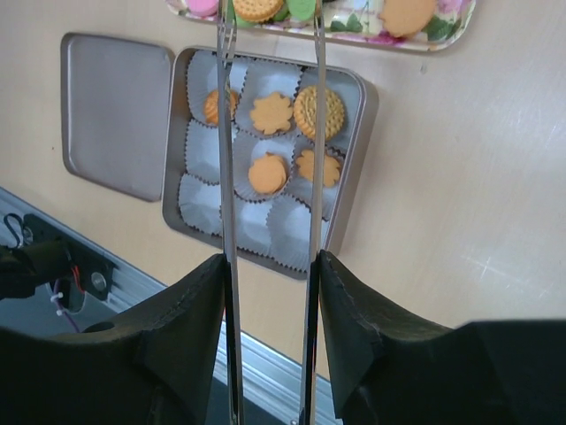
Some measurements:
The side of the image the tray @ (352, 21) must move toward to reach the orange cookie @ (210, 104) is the left.
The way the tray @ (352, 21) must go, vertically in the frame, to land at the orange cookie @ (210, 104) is down.
